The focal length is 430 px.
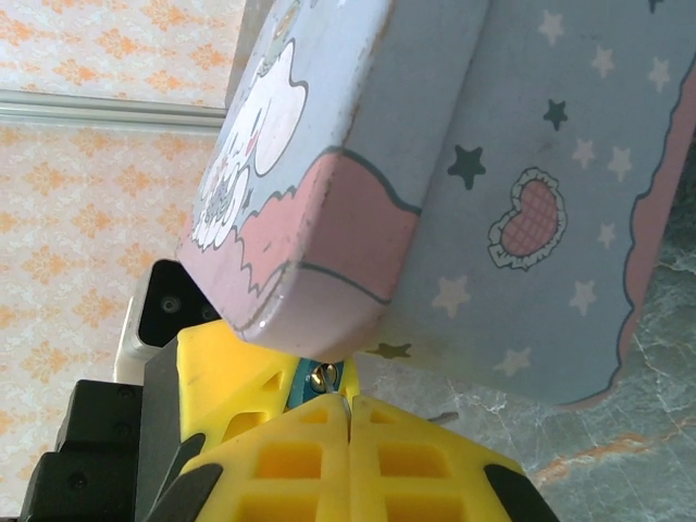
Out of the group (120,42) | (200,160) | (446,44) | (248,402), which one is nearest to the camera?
(446,44)

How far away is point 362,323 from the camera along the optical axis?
0.214 ft

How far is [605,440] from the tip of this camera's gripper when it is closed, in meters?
0.10

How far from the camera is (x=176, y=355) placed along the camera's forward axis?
123 millimetres

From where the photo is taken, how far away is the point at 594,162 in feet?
0.24

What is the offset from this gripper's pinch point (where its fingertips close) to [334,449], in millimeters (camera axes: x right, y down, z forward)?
(-3, -4, -25)

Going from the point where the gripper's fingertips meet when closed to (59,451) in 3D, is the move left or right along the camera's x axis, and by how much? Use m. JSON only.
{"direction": "left", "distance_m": 0.096}

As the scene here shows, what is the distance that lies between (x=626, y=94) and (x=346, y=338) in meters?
0.06

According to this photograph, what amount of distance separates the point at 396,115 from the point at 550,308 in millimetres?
43

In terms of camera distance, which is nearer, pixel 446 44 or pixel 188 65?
pixel 446 44

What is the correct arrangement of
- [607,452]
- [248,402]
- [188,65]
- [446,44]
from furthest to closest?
[188,65], [607,452], [248,402], [446,44]

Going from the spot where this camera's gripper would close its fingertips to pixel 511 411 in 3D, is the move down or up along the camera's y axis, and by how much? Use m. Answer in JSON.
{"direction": "down", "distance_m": 0.028}

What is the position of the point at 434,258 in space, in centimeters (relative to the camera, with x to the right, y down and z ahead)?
(1.3, 0.0, 6.7)

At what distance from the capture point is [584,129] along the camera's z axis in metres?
0.07

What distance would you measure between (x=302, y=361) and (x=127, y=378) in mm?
112

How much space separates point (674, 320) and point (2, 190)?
0.81 meters

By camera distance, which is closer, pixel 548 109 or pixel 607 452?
pixel 548 109

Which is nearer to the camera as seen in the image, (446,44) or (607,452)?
(446,44)

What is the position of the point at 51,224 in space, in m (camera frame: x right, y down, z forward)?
(-0.464, -0.051, 0.649)

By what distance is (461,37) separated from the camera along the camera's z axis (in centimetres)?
6.3

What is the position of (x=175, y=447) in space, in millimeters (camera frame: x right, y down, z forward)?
(-44, 47, 105)

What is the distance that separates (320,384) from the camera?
112 mm

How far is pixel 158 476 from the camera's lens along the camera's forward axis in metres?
0.11

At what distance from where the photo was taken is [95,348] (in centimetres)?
62.6

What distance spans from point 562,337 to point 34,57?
0.78 m

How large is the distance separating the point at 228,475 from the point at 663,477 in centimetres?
12.6

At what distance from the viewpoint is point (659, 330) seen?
0.12 m
